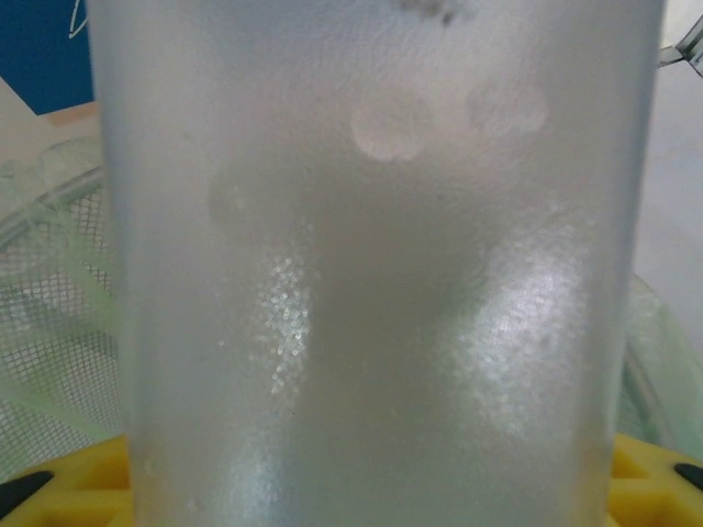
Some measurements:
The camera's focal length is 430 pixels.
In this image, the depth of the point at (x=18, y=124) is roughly 14.4in.
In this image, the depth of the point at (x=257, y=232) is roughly 2.0in.
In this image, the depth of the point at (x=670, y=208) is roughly 19.4in.
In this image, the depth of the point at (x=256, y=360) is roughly 2.1in.
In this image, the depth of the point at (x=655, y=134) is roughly 21.0in.
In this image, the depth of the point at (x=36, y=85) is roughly 13.5in.
